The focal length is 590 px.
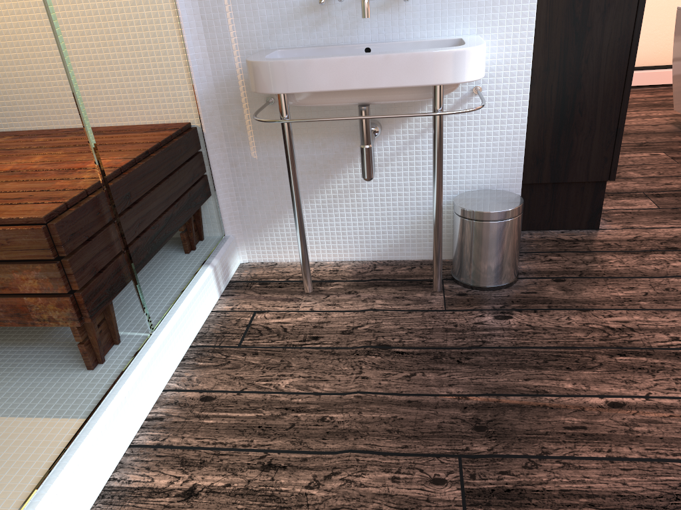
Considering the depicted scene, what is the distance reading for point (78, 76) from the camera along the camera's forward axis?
1.25 meters

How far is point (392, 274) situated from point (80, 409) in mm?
1145

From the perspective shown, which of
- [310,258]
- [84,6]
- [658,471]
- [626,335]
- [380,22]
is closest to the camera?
[658,471]

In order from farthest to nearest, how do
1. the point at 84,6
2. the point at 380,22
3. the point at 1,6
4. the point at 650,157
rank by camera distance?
the point at 650,157, the point at 380,22, the point at 84,6, the point at 1,6

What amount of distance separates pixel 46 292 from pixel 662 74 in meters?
5.00

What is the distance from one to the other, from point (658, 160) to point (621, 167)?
22cm

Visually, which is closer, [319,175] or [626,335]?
[626,335]

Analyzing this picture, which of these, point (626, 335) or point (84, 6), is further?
point (626, 335)

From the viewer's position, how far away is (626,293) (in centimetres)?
183

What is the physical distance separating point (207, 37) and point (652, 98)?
3.76m

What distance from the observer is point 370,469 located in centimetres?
127

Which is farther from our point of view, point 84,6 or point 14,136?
point 84,6

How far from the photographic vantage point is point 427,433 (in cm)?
135

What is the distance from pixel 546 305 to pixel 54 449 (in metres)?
1.38

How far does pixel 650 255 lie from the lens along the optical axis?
6.74 feet

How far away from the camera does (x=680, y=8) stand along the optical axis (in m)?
3.43

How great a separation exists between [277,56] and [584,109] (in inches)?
42.6

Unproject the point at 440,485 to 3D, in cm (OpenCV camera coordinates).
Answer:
(21, 43, 122)

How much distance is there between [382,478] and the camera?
4.08 ft

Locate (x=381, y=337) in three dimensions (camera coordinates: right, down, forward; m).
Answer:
(0.12, 0.17, 1.72)

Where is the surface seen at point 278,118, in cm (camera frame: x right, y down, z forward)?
(-20, -53, 195)

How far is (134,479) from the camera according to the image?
1292 mm

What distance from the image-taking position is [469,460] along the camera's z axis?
4.16 feet
